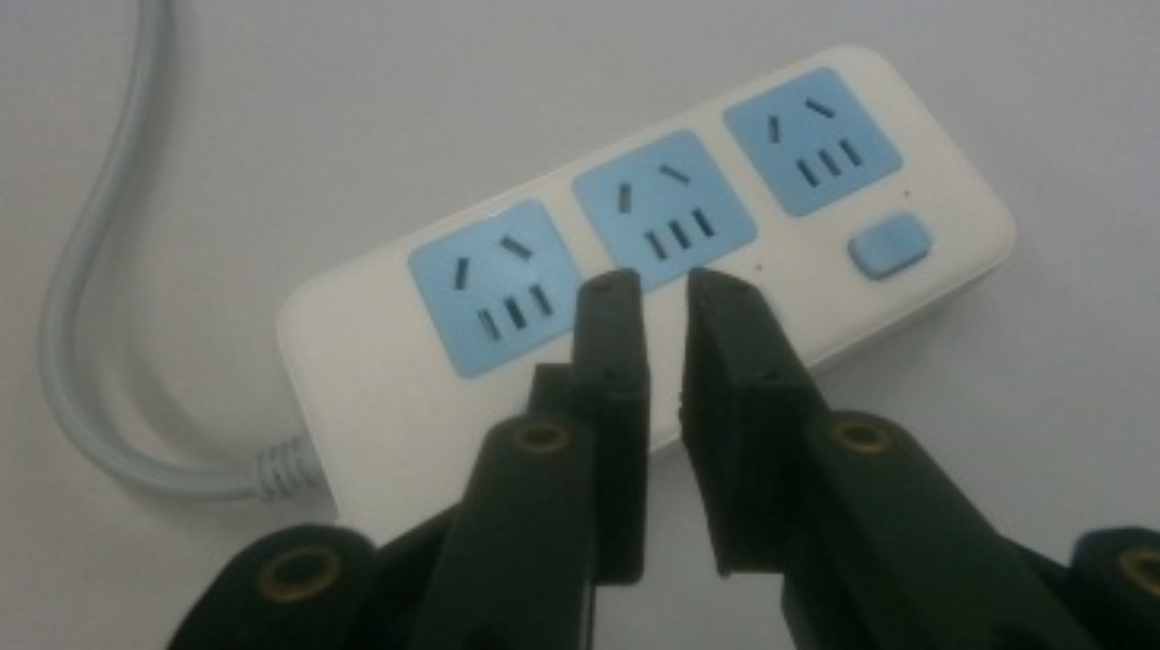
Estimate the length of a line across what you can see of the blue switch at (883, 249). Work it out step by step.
Actual span: about 1.8 cm
Edge pixels: (854, 264), (923, 229)
Apparent span = sqrt((923 - 854)^2 + (264 - 229)^2) = 77 px
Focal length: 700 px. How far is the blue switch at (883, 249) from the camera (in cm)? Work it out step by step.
Depth = focal length * actual span / apparent span = 700 * 1.8 / 77 = 16.4 cm
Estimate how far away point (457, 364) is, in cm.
15.0
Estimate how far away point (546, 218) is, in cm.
16.3
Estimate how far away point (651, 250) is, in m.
0.160
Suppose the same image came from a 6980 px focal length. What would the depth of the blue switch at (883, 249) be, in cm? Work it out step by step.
Depth = focal length * actual span / apparent span = 6980 * 1.8 / 77 = 163.2 cm
